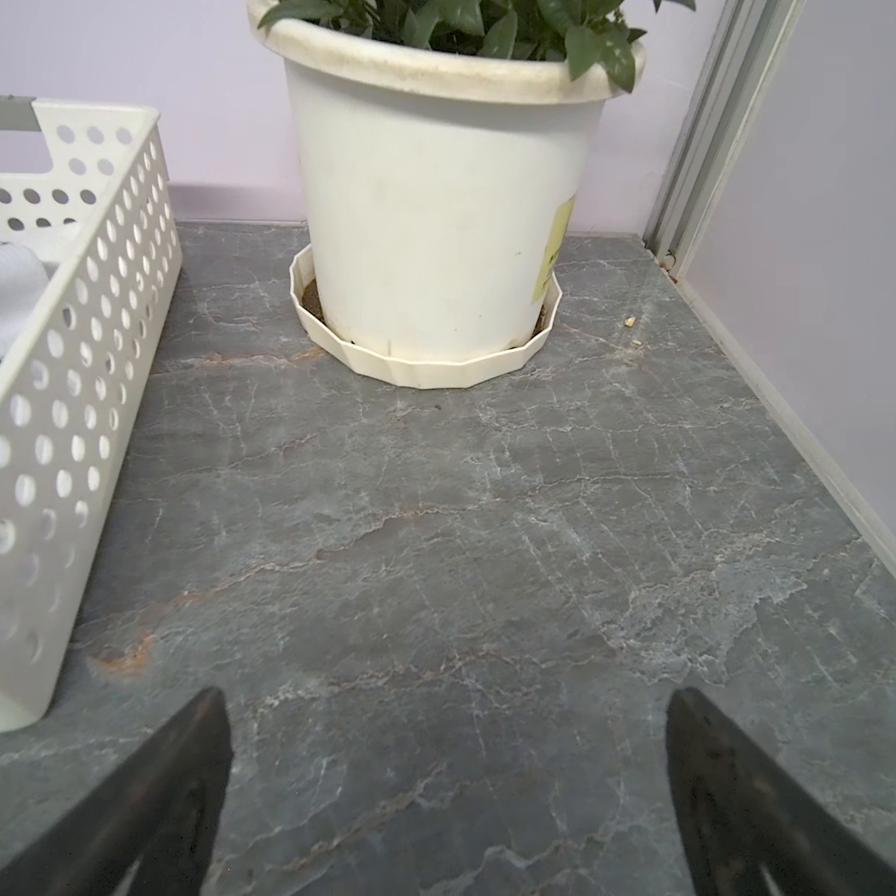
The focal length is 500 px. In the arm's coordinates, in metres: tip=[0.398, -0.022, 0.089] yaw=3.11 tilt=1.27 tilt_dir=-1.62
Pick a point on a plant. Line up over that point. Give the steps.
Plant: pixel (577, 32)
Going straight down, the gripper lands at: (430, 821)
Offset right in the picture ≈ 0.039 m
Offset up in the picture ≈ 0.179 m
Picture right, in the arm's axes = (cos(yaw), sin(yaw)) = (cos(3.11), sin(3.11)) = (-1.000, 0.032)
Picture up, in the arm's axes = (-sin(yaw), cos(yaw)) = (-0.032, -1.000)
Move = offset right × picture right + offset up × picture up = 0.039 × (-1.000, 0.032) + 0.179 × (-0.032, -1.000) = (-0.045, -0.178) m
Goal = tip + move = (0.398, -0.022) + (-0.045, -0.178) = (0.353, -0.200) m
Length of the move = √((-0.045)² + (-0.178)²) = 0.184 m
Lined up already (within 0.02 m)? 0.184 ≥ 0.02, so no
